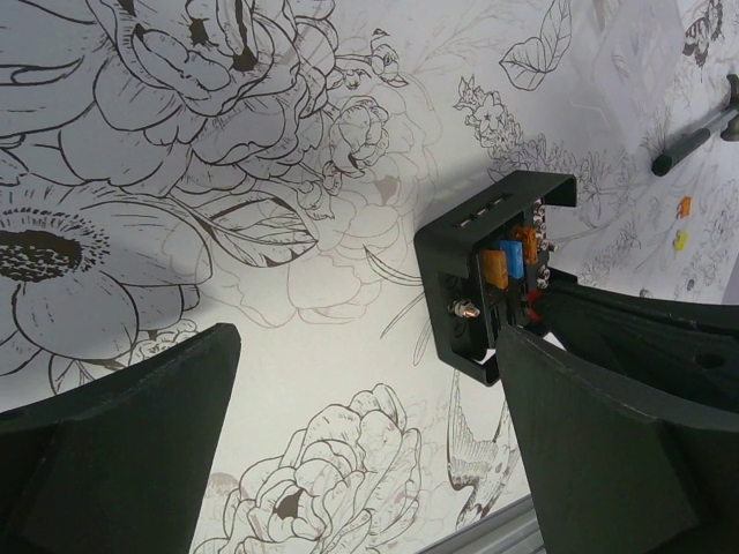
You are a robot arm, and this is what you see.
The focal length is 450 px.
To reach the yellow fuse located at (x=493, y=259), the hand has to go right.
Looking down the gripper's axis, the fingertips are behind the yellow fuse located at (x=493, y=259) by 0.059 meters.
